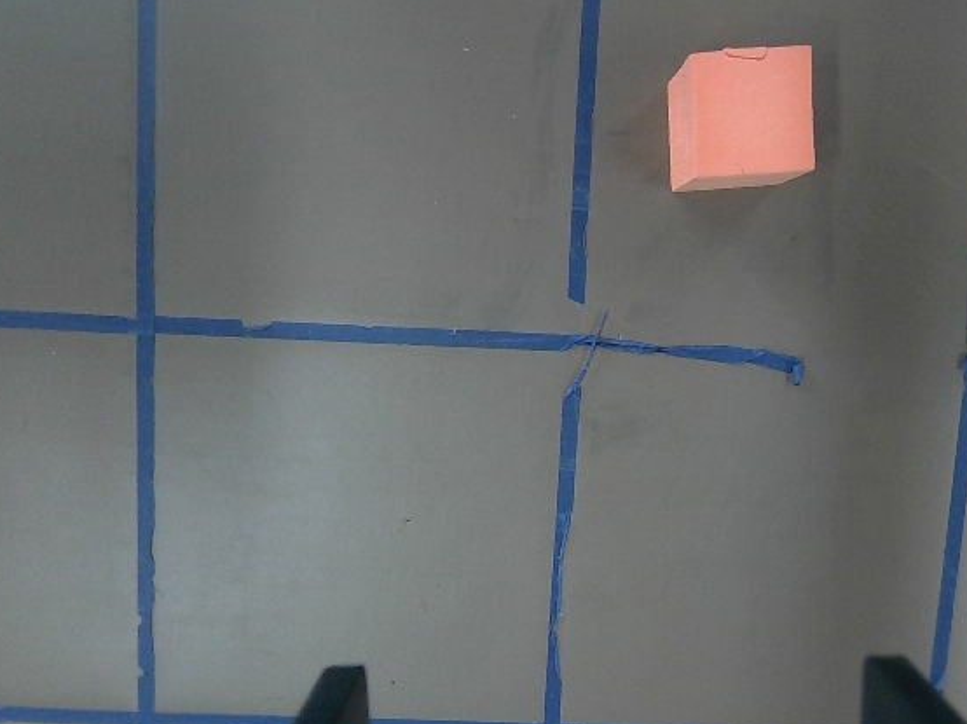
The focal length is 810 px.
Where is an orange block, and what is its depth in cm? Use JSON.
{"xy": [742, 102], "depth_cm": 39.8}
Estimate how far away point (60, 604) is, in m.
0.476
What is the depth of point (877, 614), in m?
0.492
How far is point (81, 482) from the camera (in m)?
0.468
